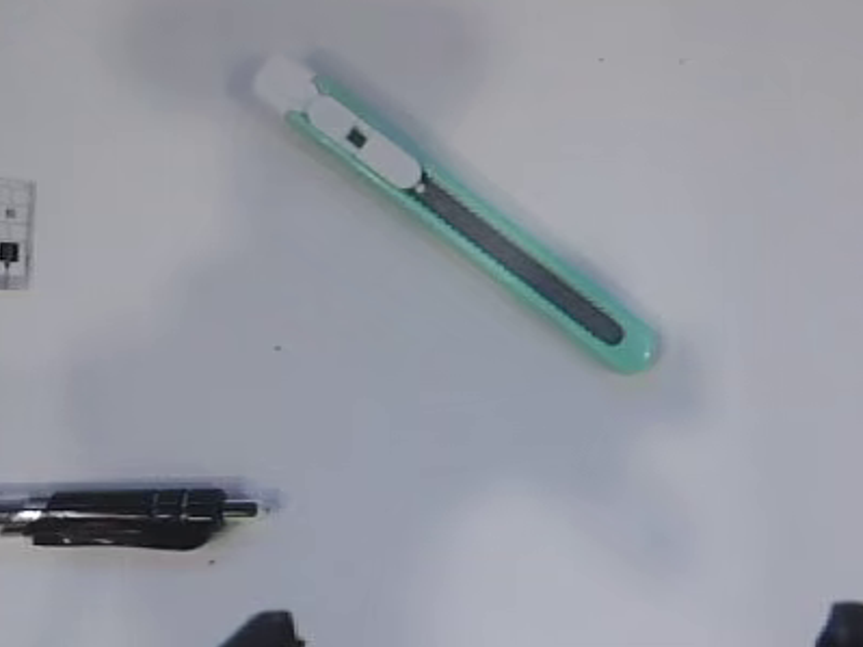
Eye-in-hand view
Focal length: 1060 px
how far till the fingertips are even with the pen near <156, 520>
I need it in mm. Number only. 142
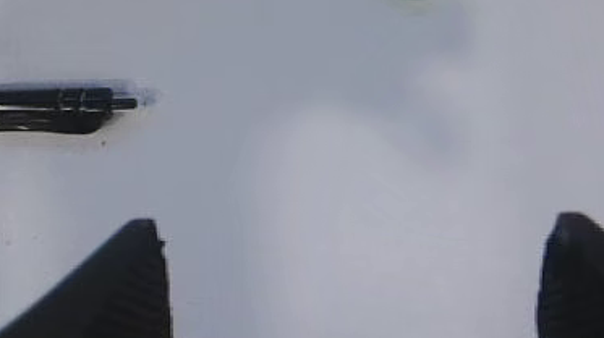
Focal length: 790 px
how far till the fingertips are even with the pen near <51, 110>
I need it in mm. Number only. 145
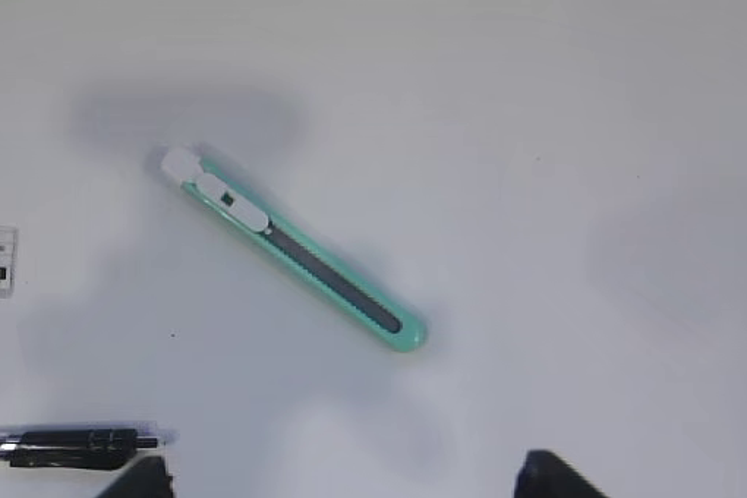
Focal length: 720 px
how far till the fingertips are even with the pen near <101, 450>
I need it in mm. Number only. 137
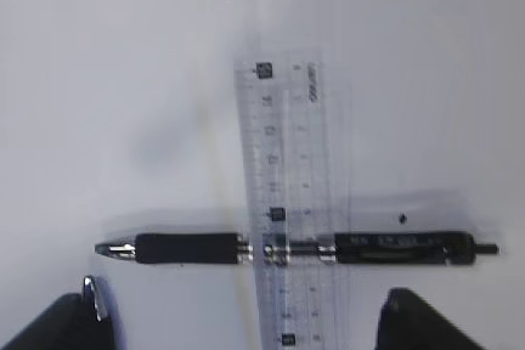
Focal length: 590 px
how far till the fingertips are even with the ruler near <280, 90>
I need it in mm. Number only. 91
